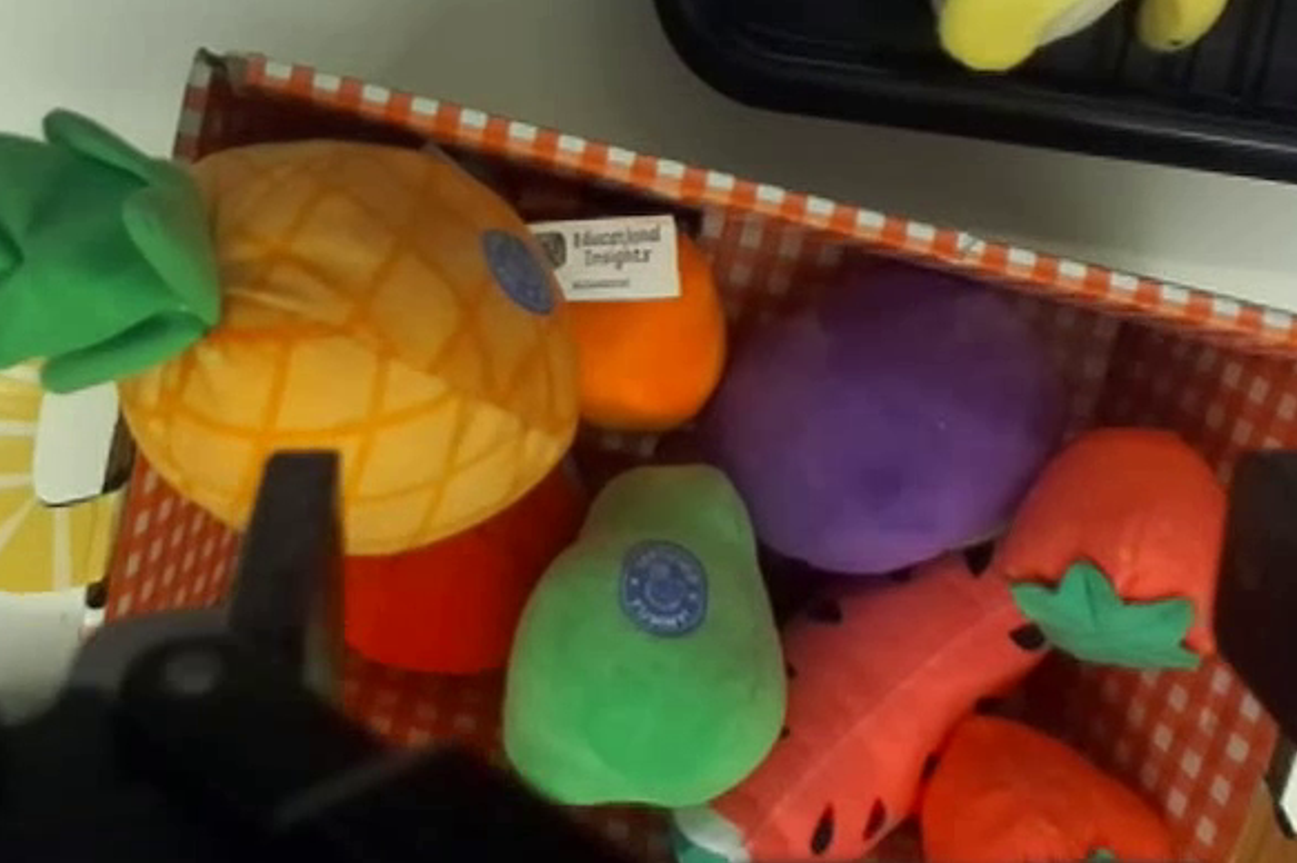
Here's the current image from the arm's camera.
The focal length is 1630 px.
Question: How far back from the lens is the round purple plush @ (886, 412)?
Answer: Around 14.9 inches.

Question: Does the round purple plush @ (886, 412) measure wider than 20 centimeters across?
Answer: No.

